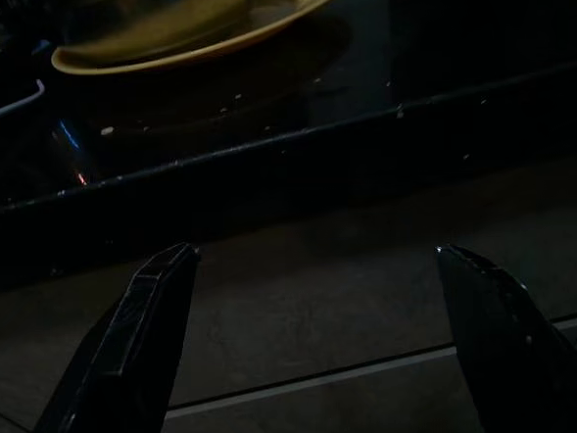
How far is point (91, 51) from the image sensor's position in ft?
0.79

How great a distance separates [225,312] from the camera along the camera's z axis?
0.874 ft

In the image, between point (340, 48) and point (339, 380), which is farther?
point (339, 380)

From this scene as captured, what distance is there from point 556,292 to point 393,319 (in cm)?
13.0

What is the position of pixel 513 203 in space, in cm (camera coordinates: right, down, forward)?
(13.3, -0.8, 23.5)

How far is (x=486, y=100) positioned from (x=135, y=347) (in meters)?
0.16

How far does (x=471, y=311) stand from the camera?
91 mm

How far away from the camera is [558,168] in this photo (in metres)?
0.22

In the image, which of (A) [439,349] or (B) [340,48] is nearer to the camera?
(B) [340,48]

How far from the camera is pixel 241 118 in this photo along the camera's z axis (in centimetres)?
19.0

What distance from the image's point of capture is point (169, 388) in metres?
0.09

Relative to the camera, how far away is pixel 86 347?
70 millimetres

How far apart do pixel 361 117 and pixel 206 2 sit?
129mm

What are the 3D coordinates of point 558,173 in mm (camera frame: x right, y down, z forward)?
(153, -24, 225)

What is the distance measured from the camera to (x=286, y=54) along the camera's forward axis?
23.3 cm

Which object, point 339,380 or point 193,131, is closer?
point 193,131

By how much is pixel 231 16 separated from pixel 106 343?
0.23 metres
